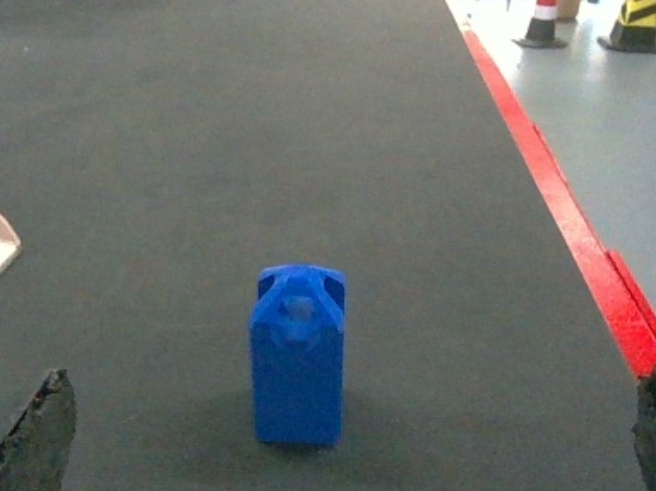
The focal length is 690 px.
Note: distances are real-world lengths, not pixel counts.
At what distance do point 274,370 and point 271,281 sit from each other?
43mm

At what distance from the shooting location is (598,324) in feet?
1.476

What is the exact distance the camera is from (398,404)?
0.380m

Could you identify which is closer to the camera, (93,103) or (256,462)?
(256,462)

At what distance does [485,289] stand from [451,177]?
18.9 cm

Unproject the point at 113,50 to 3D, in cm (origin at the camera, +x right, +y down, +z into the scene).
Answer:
(-30.5, -27.9, 96.4)

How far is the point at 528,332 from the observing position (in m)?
0.440

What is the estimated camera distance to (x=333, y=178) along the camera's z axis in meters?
0.634

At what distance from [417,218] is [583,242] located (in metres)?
0.132

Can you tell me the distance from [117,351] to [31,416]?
1.132 feet

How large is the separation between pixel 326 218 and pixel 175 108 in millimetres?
307

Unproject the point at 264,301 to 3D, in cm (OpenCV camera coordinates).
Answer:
(-3.0, 2.6, 31.9)

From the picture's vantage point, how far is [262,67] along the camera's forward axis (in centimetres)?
91.9

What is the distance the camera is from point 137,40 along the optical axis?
1.006 metres

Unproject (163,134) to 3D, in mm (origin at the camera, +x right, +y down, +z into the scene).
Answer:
(-175, -118, 721)

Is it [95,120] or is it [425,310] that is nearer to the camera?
[425,310]

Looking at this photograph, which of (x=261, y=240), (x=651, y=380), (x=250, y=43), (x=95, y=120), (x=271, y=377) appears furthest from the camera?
(x=250, y=43)

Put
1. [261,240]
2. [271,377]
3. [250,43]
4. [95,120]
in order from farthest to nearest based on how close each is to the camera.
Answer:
[250,43] → [95,120] → [261,240] → [271,377]

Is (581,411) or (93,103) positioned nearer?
(581,411)

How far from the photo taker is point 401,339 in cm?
43.0

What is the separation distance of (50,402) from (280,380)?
244 millimetres

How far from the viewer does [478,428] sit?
36.7 centimetres

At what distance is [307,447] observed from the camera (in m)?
0.352
